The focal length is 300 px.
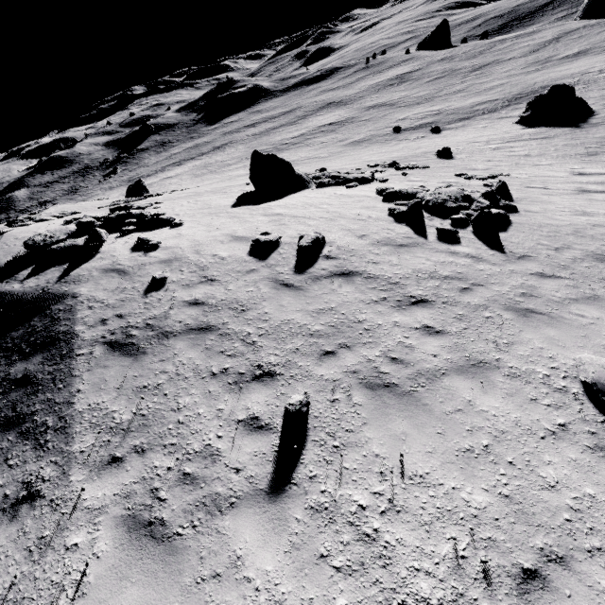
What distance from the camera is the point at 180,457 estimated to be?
194 inches

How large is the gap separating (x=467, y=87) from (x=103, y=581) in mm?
63606

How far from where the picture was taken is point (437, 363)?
591 centimetres

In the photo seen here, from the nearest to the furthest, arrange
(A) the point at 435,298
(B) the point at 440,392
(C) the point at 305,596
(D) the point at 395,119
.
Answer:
(C) the point at 305,596 → (B) the point at 440,392 → (A) the point at 435,298 → (D) the point at 395,119

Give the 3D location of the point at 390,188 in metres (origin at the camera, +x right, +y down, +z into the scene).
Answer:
(4.51, -5.81, 15.43)

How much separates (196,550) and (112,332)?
5492mm

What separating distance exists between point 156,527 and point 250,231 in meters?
9.63

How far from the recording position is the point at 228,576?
3641mm

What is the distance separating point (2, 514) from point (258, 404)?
13.7ft

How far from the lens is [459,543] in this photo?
3686 millimetres

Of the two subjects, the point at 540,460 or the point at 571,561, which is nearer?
the point at 571,561

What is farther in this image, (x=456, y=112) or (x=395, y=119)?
(x=395, y=119)

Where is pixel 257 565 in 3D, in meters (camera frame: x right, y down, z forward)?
(-0.55, 3.22, 3.70)

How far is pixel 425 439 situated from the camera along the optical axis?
4766mm

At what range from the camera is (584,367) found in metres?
5.41

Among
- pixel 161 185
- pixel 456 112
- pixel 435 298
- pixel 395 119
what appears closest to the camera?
pixel 435 298

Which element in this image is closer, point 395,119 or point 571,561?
point 571,561

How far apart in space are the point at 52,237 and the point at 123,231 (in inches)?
98.0

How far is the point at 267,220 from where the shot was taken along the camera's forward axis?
12.7 metres

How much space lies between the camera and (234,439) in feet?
16.7

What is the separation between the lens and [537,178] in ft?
52.2

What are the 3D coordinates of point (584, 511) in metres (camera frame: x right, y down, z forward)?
(3.58, 2.66, 3.84)

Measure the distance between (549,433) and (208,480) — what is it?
530cm
